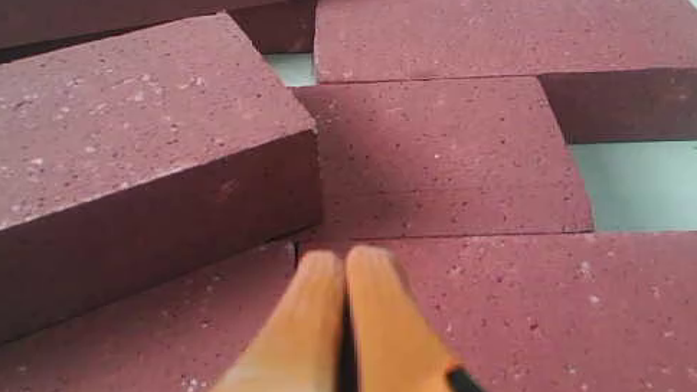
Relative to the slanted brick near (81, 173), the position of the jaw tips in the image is lower.
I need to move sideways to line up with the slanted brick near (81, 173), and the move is 95 millimetres to the left.
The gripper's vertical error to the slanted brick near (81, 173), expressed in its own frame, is 38 millimetres down.
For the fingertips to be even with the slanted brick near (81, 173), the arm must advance 132 millimetres.
